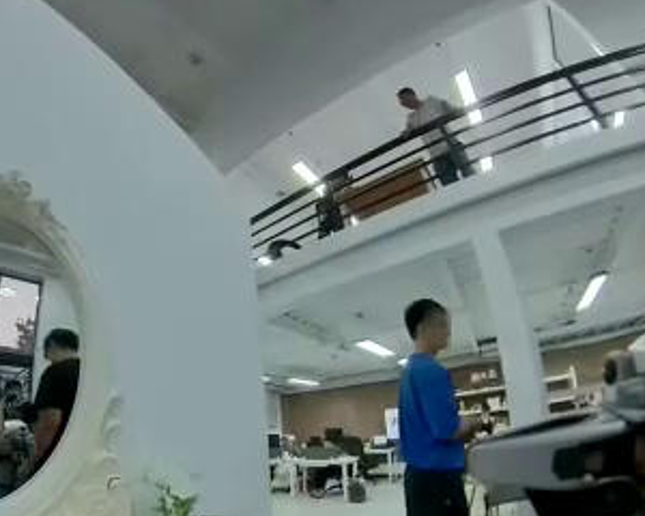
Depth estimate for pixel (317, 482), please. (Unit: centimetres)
I'd estimate 537.2 centimetres.
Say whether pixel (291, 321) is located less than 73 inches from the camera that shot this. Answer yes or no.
no
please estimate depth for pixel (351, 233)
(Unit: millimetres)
It's 3307 millimetres away.
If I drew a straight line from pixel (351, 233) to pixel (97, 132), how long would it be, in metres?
About 2.654 metres apart.
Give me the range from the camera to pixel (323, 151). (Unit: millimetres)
It's roughly 5511 millimetres from the lens.
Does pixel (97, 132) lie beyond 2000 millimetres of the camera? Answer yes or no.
no
